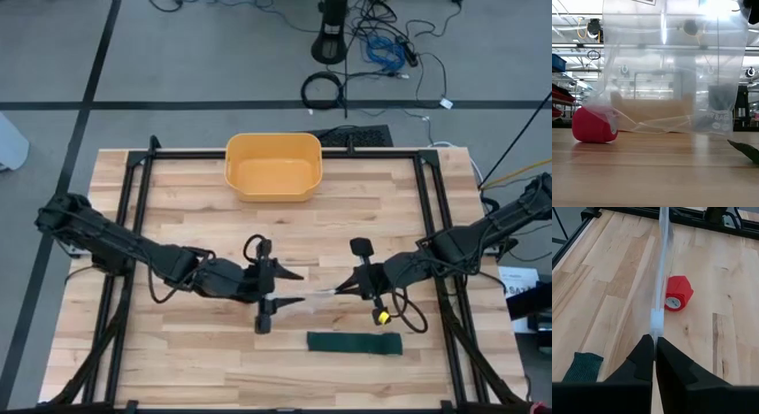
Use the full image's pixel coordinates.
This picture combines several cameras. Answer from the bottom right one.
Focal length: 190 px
Query: Does the red bandage roll at pixel (678, 293) appear on the left or right relative to the tool tip?
Result: right
Query: Advance the TCP 100mm along its approach direction: would it remain short of the red bandage roll at pixel (678, 293)? Return a boolean.
Result: true
